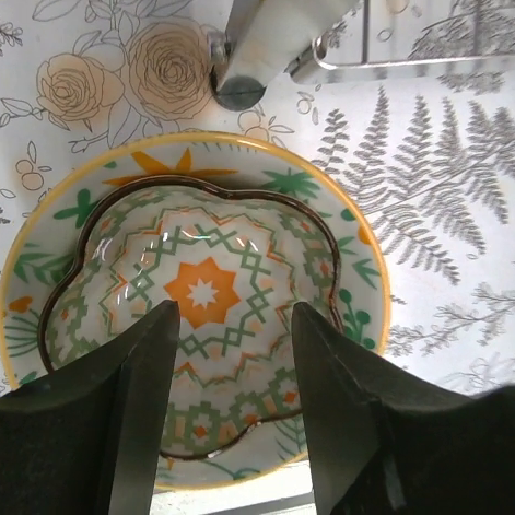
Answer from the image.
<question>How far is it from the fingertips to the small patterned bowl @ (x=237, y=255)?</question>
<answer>about 2.4 centimeters</answer>
